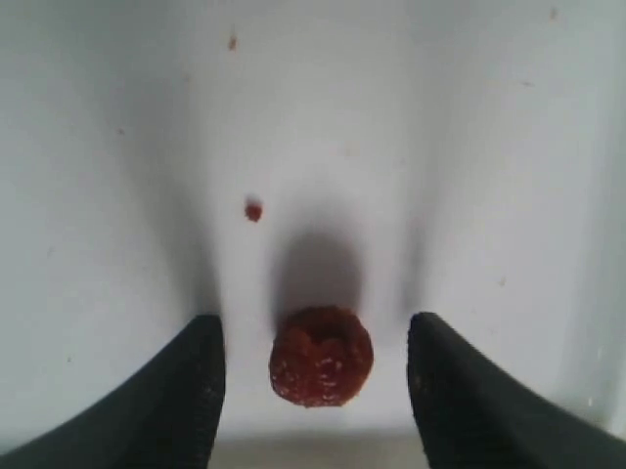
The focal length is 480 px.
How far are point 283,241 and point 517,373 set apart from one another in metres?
0.080

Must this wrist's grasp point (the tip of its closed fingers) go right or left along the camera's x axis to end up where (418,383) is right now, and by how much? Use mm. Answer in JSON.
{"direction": "right", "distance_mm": 23}

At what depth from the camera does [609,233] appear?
13.3cm

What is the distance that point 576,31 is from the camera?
0.400 feet

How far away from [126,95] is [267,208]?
0.133 feet

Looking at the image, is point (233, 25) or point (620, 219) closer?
point (233, 25)

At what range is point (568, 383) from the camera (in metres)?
0.142

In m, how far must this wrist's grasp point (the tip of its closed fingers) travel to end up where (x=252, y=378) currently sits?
0.020

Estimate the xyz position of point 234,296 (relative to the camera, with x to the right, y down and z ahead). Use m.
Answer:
(-0.019, 0.020, 0.121)

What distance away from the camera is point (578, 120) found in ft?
0.417

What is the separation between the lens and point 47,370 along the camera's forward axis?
11.8 cm

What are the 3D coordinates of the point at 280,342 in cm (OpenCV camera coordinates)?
(-0.7, 3.0, 11.4)

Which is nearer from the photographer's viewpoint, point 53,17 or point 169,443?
point 169,443

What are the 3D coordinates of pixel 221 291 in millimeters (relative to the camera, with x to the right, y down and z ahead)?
(-22, 19, 121)

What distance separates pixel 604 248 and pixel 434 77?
0.069 m

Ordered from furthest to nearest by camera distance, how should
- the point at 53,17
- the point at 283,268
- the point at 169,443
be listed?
1. the point at 283,268
2. the point at 53,17
3. the point at 169,443

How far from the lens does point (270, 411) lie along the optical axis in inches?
5.11

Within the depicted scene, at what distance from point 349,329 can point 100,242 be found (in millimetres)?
62

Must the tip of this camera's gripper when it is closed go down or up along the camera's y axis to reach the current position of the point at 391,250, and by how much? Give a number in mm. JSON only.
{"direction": "up", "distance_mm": 24}

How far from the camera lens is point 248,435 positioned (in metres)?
0.130

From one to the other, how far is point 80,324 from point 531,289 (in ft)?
0.388

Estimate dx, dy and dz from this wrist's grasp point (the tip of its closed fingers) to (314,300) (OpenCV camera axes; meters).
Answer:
(-0.001, -0.012, 0.005)

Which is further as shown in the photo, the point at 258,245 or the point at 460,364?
the point at 258,245

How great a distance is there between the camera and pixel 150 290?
4.63 inches

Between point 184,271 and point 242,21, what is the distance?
0.060 m

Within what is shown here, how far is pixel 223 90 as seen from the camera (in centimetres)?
11.0

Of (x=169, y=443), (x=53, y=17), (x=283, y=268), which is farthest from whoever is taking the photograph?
(x=283, y=268)
